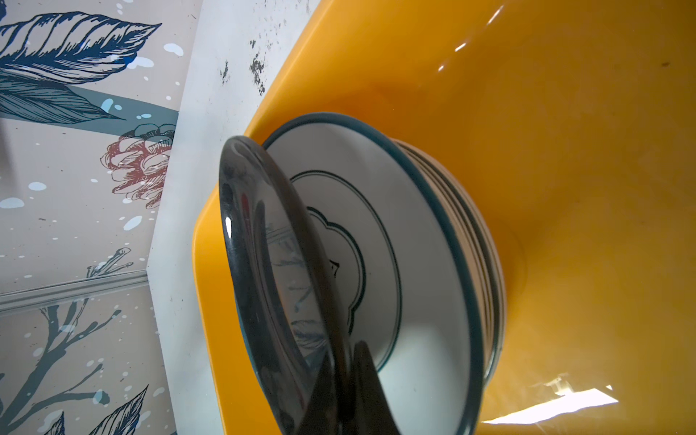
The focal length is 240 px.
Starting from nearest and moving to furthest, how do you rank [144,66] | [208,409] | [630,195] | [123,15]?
[630,195]
[123,15]
[144,66]
[208,409]

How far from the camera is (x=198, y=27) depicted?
39.8cm

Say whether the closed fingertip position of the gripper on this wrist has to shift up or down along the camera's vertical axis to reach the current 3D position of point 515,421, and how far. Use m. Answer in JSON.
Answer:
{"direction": "down", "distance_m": 0.051}

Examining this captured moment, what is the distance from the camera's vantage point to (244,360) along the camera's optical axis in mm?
237

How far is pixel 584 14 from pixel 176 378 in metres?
0.88

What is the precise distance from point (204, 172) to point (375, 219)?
40.0 cm

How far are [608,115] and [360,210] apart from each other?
108mm

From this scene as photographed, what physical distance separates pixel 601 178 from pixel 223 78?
1.341 feet

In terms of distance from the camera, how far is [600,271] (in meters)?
0.10

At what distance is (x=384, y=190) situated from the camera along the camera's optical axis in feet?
0.34

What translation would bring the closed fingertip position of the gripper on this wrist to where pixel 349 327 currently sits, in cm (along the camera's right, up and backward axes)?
(0.3, -0.7, -3.6)

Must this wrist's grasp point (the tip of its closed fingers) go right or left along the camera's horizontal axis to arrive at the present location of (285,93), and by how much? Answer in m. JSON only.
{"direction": "left", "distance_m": 0.033}

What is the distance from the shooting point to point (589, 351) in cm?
10.7

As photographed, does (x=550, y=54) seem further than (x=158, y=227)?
No

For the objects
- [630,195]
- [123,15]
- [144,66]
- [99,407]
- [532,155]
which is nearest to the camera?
[630,195]

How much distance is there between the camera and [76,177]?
0.51 metres

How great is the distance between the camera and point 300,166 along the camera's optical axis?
0.14 meters

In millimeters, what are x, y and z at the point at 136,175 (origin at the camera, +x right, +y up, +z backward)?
(-492, 84, -570)

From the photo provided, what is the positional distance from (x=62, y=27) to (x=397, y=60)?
51.5cm

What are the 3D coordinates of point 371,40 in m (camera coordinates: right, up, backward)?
(0.012, 0.080, -0.120)

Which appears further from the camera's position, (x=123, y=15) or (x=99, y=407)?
(x=99, y=407)

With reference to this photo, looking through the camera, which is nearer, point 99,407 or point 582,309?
point 582,309

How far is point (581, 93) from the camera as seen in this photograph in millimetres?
104

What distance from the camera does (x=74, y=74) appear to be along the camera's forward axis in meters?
0.39

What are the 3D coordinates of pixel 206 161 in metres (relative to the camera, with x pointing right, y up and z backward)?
(-0.231, 0.081, -0.402)

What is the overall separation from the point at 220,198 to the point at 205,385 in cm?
47.6

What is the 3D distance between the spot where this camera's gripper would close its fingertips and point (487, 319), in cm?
6.0
